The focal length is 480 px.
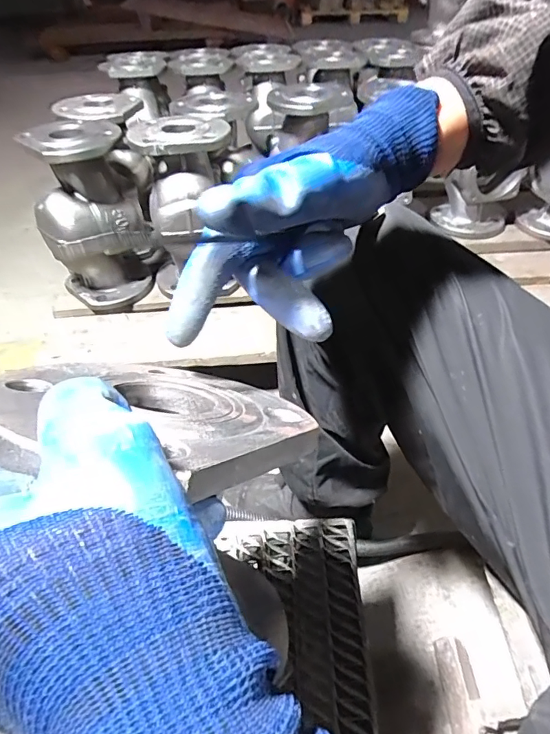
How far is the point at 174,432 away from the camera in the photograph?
0.635 ft

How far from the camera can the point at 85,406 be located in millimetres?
146

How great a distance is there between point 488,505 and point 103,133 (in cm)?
73.2

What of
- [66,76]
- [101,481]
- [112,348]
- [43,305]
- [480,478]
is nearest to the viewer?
[101,481]

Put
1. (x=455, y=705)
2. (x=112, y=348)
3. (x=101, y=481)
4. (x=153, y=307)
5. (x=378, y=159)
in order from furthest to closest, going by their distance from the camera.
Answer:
(x=153, y=307) → (x=112, y=348) → (x=455, y=705) → (x=378, y=159) → (x=101, y=481)

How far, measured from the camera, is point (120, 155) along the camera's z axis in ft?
2.78

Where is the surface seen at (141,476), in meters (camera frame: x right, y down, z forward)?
(-0.036, 0.030, 0.129)

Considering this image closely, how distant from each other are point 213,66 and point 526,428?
117.3cm

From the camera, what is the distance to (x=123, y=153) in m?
0.84

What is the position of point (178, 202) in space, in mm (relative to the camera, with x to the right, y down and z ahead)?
(-152, -260, 751)

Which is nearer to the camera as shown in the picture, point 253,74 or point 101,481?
point 101,481

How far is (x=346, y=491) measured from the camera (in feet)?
1.84

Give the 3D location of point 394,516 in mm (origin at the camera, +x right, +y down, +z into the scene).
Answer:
(180, 226, 717)

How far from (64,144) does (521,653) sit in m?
0.79

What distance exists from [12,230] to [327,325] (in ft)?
4.79

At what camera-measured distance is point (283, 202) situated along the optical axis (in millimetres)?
244

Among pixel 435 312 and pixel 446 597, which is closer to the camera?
pixel 435 312

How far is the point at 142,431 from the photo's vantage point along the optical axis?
144 mm

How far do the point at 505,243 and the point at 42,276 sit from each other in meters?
1.08

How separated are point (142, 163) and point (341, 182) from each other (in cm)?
74.0

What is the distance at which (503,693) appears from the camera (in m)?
0.51

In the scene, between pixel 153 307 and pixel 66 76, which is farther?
pixel 66 76

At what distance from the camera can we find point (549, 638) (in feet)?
1.00
